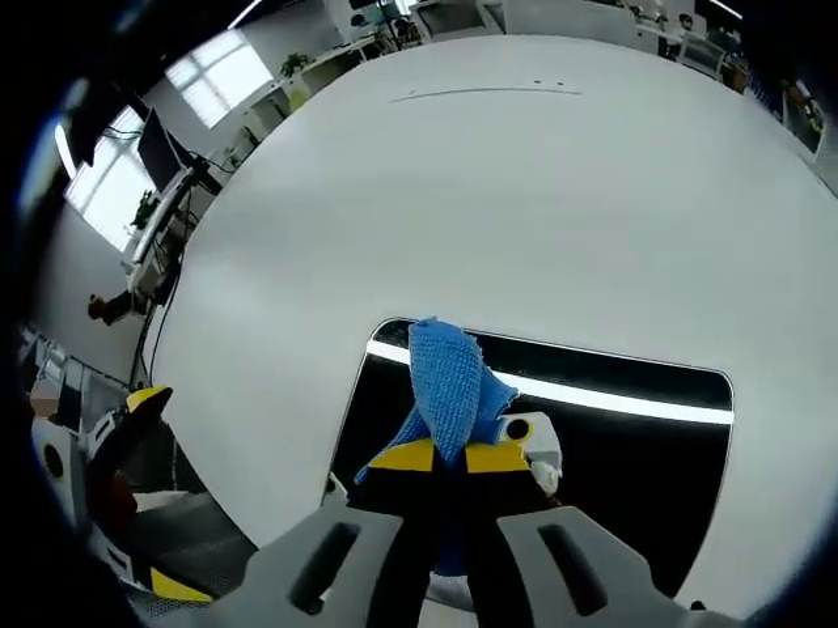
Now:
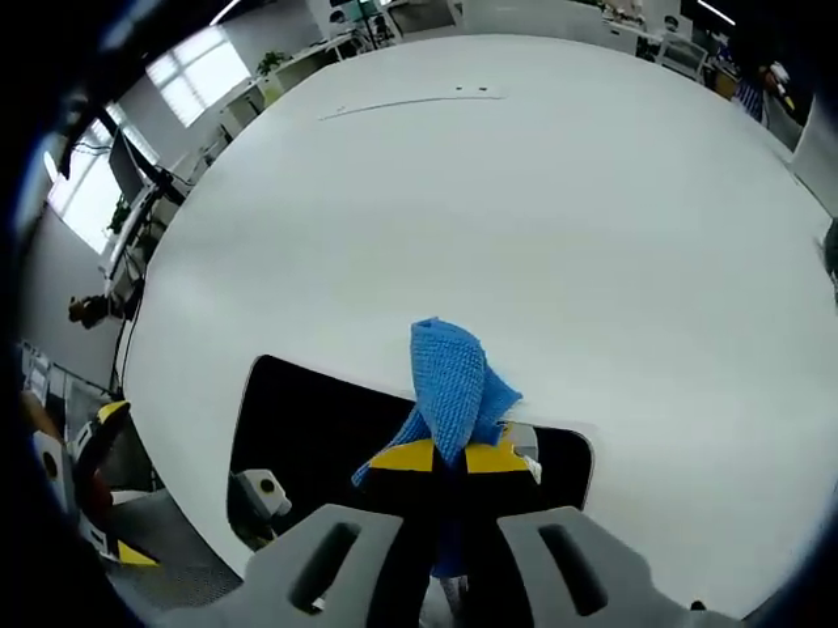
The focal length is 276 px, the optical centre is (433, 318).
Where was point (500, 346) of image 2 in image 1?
[652, 301]
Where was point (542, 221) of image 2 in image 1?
[654, 202]
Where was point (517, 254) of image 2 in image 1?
[645, 227]
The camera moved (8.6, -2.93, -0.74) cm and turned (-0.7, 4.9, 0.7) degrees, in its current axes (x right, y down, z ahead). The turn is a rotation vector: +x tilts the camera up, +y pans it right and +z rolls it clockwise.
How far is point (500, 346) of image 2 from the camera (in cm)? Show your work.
Match in image 1: (652, 301)
Lens distortion: too large to triangulate
Depth by eye ≈ 14.9 cm
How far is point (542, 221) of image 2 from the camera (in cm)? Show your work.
Match in image 1: (654, 202)
Lens distortion: too large to triangulate
Depth by eye ≈ 17.4 cm
